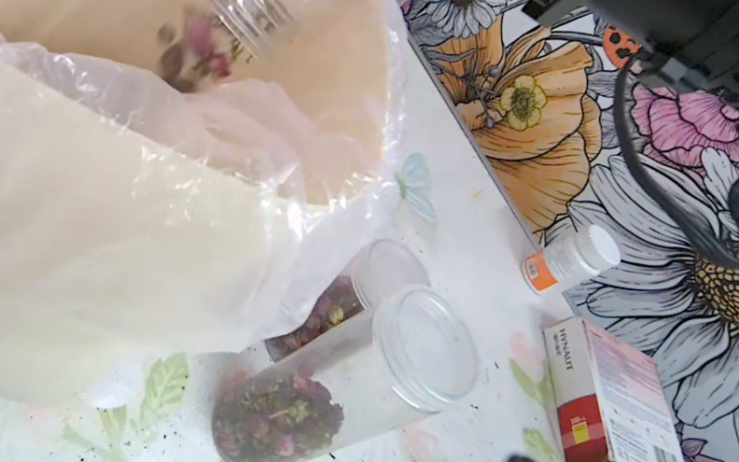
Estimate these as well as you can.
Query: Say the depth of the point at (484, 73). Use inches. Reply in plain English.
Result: The point at (484, 73) has a depth from the camera of 35.7 inches.
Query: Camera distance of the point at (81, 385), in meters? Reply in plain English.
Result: From where the picture was taken, the point at (81, 385) is about 0.324 meters away.
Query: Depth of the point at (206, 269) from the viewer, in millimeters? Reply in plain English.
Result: The distance between the lens and the point at (206, 269) is 182 millimeters.
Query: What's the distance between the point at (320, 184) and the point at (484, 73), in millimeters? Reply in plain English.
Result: The segment joining the point at (320, 184) and the point at (484, 73) has a length of 757 millimeters.
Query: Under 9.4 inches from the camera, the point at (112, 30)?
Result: Nope
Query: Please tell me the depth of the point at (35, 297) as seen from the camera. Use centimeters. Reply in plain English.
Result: From the viewpoint of this photo, the point at (35, 297) is 18.8 centimeters away.
